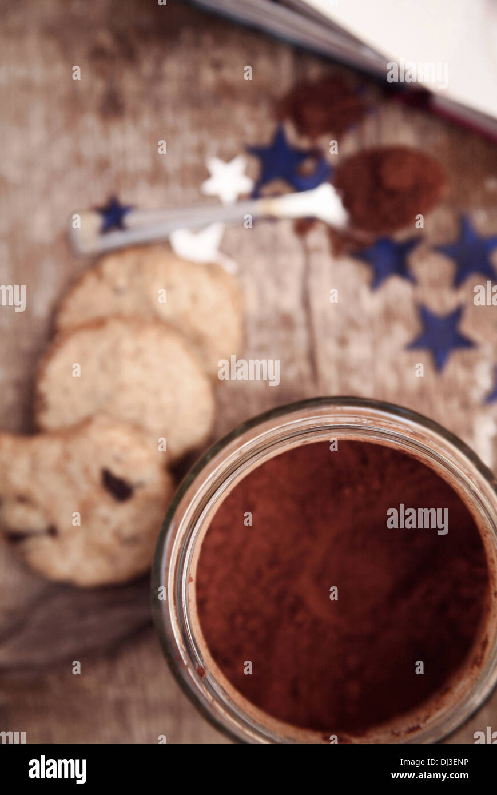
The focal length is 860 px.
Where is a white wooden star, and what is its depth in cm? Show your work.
Location: (202, 246)
Edges: (170, 234), (237, 265)
Size in pixels = sqrt((237 - 170)^2 + (265 - 234)^2) = 74 px
Physical size: about 2.7 cm
Distance from the camera = focal length * physical size / size in pixels = 860 * 2.7 / 74 = 31.4 cm
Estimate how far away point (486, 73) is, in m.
0.304
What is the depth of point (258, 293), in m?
0.315
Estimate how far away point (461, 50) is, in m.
0.304
